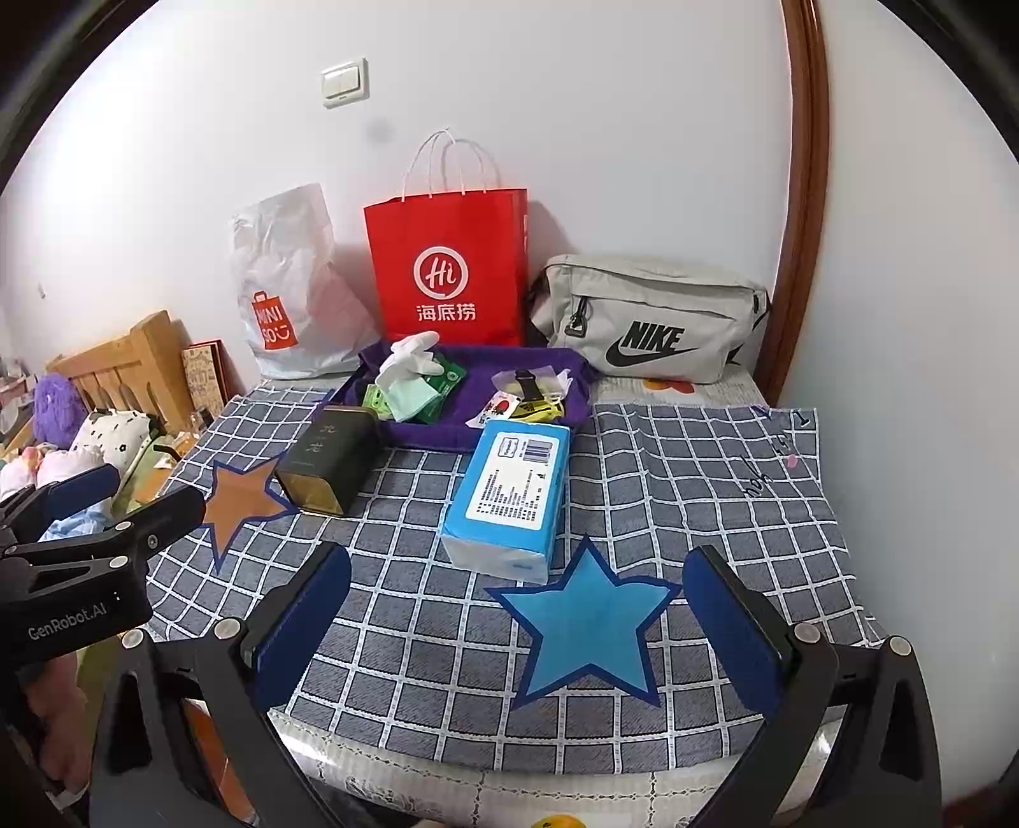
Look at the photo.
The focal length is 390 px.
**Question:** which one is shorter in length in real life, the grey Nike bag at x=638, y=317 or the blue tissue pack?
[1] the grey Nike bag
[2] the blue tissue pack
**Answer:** [2] the blue tissue pack

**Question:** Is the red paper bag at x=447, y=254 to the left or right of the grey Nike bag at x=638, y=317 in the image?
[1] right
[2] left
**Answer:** [2] left

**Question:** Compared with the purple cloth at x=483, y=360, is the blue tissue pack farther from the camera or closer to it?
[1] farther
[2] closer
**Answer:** [2] closer

